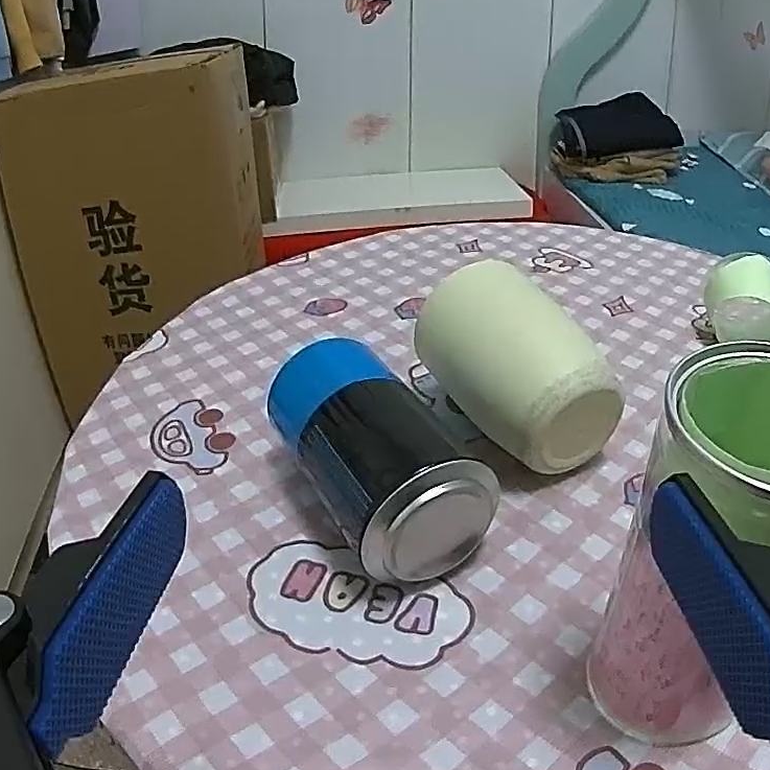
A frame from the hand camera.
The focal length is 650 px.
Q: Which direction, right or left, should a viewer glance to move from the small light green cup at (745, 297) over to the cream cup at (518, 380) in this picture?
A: Left
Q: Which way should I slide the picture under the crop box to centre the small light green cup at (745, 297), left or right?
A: Left
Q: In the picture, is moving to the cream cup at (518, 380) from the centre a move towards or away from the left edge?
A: Away from
